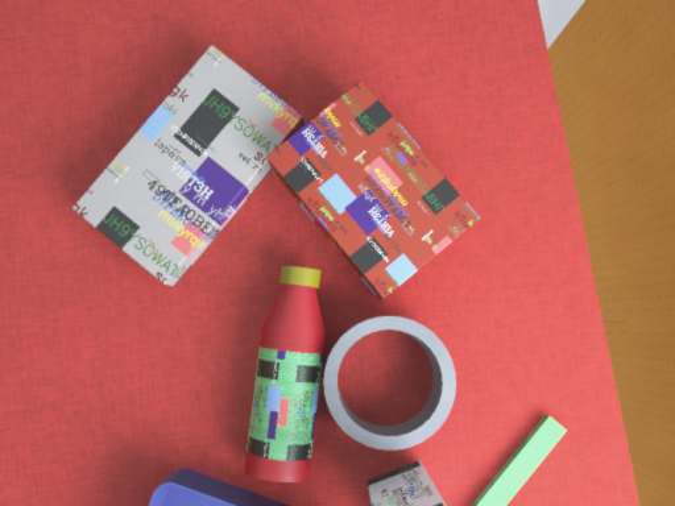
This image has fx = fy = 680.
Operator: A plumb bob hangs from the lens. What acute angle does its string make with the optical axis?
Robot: 6 deg
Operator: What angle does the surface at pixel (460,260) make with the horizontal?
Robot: 0 deg
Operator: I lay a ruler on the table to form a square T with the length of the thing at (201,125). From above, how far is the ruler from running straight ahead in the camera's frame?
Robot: 51 deg
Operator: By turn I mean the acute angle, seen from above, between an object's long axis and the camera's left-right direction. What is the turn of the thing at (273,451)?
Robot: 83 deg
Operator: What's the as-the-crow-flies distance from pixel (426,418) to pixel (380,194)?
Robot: 166 millimeters
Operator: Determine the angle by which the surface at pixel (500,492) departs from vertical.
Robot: 89 deg
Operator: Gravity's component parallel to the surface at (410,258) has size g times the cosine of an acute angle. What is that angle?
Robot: 90 deg
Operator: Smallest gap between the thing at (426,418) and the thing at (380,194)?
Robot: 13 millimeters
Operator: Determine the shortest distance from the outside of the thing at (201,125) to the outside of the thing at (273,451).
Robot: 59 millimeters
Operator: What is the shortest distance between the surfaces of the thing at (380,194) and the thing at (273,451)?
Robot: 22 millimeters
